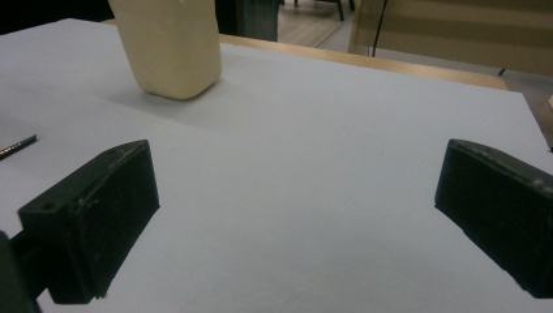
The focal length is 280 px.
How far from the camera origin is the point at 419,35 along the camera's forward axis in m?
1.356

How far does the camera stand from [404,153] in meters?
0.251

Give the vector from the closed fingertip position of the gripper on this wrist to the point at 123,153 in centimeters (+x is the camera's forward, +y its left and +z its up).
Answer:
(-3.6, 5.0, 0.7)

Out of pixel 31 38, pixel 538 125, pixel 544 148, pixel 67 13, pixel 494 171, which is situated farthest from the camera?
pixel 67 13

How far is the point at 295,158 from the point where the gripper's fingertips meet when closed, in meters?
0.135

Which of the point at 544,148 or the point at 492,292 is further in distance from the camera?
the point at 544,148

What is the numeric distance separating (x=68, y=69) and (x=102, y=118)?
0.163 metres

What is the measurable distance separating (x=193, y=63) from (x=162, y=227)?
18.3 centimetres

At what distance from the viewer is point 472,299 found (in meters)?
0.153

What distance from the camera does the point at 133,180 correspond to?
3.02 inches

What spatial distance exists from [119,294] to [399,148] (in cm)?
24.0

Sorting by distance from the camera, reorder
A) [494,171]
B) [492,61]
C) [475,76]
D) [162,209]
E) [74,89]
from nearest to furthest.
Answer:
[494,171], [162,209], [74,89], [475,76], [492,61]

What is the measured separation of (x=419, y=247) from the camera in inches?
7.02

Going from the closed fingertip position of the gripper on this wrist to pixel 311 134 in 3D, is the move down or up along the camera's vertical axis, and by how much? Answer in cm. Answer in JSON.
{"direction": "up", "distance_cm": 2.7}

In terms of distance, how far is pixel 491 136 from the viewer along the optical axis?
271 mm

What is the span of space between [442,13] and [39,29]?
1.464m

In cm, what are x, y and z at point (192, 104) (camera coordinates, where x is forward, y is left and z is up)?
(31.9, 9.4, 5.8)

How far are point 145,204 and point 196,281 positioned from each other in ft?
0.325

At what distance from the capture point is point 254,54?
0.443 m

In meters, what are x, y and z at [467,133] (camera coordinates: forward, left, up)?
(0.274, -0.186, 0.022)

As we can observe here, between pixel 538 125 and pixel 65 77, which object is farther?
pixel 65 77

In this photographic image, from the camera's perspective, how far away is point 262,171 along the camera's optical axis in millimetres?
235

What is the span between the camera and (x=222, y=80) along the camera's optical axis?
1.210 ft

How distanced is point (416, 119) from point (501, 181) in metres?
0.247

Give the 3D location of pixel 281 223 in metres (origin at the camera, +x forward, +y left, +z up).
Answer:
(0.194, -0.003, -0.046)

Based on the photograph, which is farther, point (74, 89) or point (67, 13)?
point (67, 13)

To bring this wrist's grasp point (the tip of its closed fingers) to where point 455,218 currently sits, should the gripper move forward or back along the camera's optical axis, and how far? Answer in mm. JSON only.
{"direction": "back", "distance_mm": 27}
